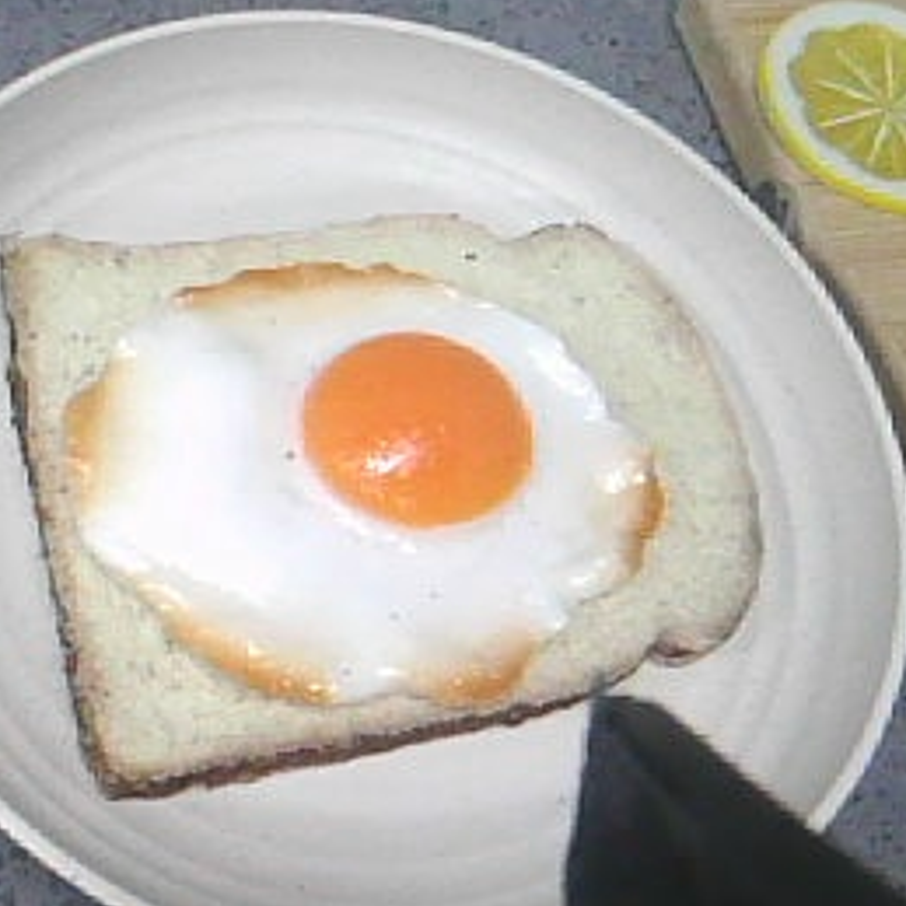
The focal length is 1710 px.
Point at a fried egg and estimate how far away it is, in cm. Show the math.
Position in the image: (355, 473)
Edges: (178, 294), (529, 655)
Apparent span = sqrt((529 - 178)**2 + (655 - 294)**2) = 504 px
True span ~ 9.0 cm
Distance = focal length * true span / apparent span = 1710 * 9.0 / 504 = 30.5 cm
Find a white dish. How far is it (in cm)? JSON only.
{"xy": [383, 876], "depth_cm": 28.5}
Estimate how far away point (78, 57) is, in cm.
33.5
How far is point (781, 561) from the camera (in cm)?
32.5
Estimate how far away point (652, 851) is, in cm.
9.8
